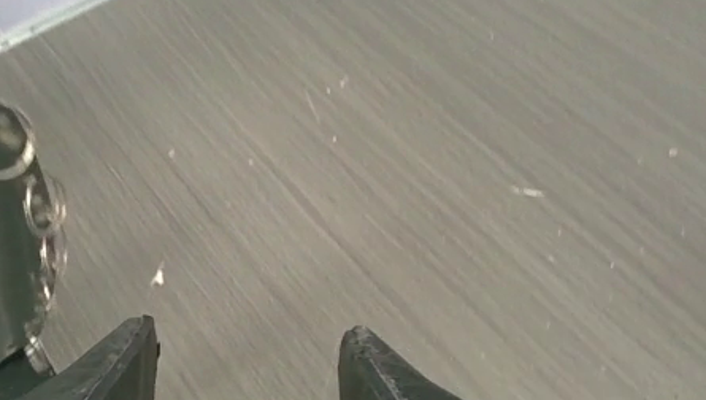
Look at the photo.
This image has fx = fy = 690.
In this image, the depth of pixel 119,170 is roughly 57 centimeters.
In this image, the depth of pixel 682,251 is roughly 53 centimeters.
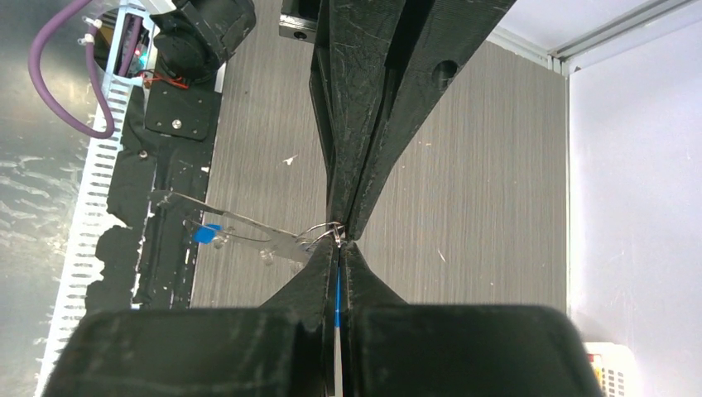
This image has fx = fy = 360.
In this image, the depth of pixel 115,297 is roughly 39 centimeters.
In this image, the depth of pixel 394,287 is roughly 55 centimeters.
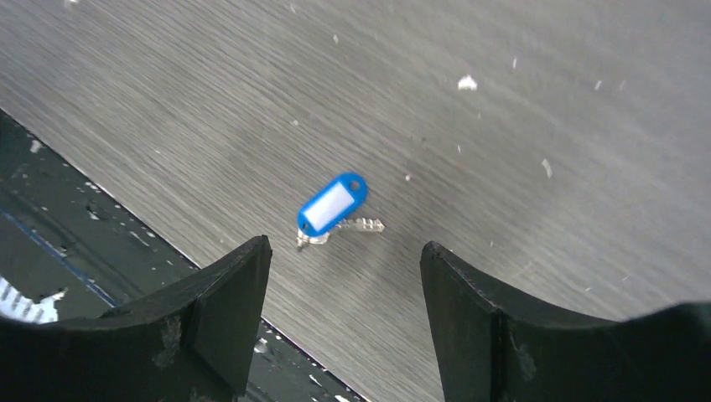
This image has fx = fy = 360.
In this image, the depth of pixel 561,282 is roughly 20 centimeters.
In this image, the depth of pixel 108,182 is roughly 25 centimeters.
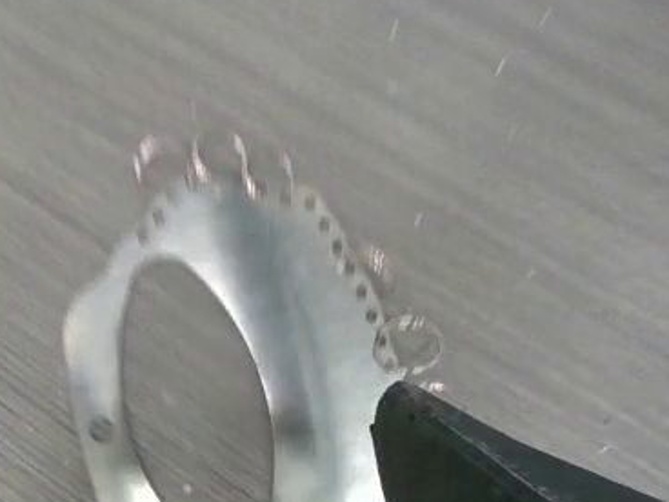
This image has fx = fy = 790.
In this image, the depth of pixel 262,302 is roughly 29 centimeters.
In this image, the depth of pixel 95,91 is roughly 31 centimeters.
